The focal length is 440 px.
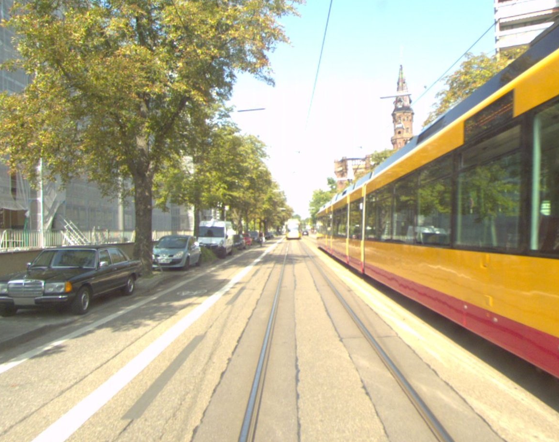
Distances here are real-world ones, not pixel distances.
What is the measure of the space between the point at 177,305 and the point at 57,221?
2543 cm

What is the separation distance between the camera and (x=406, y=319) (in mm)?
7832

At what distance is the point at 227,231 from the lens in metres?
29.0

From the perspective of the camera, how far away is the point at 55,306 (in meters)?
8.88

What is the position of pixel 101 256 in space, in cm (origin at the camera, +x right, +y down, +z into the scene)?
(-430, 90, 1126)

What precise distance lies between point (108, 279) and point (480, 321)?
8830 millimetres

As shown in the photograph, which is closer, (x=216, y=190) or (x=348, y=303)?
(x=348, y=303)

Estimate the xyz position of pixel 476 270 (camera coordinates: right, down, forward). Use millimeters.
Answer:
(2218, 555, 4694)

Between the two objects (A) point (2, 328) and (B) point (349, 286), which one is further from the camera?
(B) point (349, 286)

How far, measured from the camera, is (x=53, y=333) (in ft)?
27.7

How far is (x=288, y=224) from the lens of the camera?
7469 cm

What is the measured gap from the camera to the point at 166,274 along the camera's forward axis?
63.2ft

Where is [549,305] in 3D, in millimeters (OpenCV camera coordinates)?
(2131, 669, 3257)

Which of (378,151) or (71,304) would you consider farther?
(378,151)

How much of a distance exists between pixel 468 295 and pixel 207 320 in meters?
5.25

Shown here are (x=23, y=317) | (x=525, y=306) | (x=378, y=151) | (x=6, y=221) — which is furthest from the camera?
(x=378, y=151)

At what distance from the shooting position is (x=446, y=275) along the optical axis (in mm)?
5643

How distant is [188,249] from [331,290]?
32.2 ft

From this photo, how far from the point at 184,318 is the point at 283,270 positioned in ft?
30.1

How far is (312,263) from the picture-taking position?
68.0ft

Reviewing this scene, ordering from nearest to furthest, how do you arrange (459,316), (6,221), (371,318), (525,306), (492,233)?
(525,306) < (492,233) < (459,316) < (371,318) < (6,221)

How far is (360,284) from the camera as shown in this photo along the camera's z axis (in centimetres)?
1303

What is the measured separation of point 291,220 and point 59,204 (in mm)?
45885
